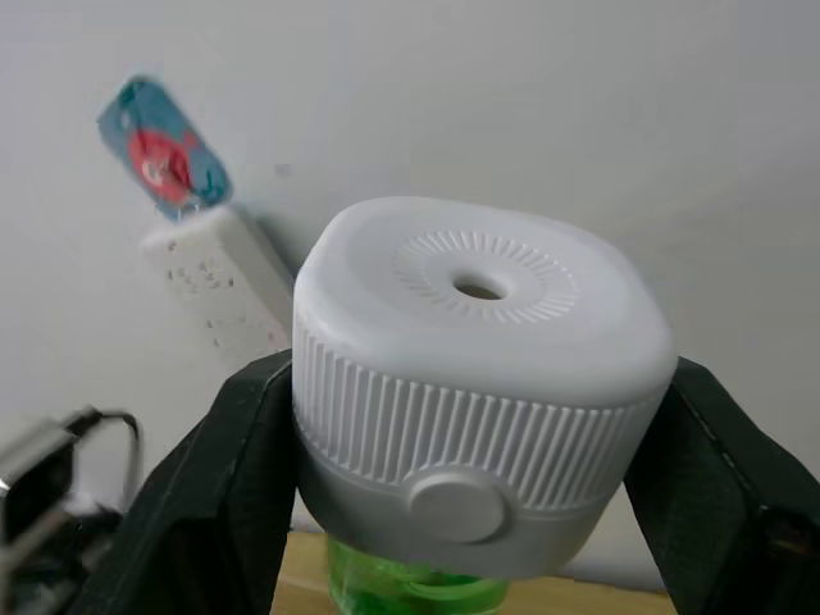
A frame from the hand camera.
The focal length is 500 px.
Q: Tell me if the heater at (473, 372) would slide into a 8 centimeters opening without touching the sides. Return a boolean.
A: true
